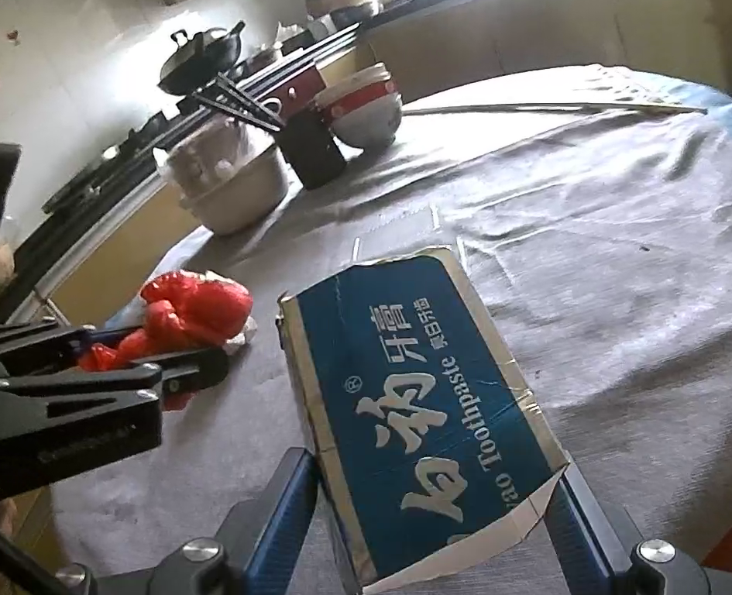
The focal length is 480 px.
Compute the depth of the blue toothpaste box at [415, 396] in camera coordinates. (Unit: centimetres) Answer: 11.3 centimetres.
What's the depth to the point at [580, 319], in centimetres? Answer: 25.0 centimetres.
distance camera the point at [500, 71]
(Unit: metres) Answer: 1.449 metres.
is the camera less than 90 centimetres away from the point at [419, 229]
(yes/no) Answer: Yes.
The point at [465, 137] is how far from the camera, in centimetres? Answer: 55.6 centimetres.
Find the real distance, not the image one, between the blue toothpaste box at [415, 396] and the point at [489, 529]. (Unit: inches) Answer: 1.4 inches.
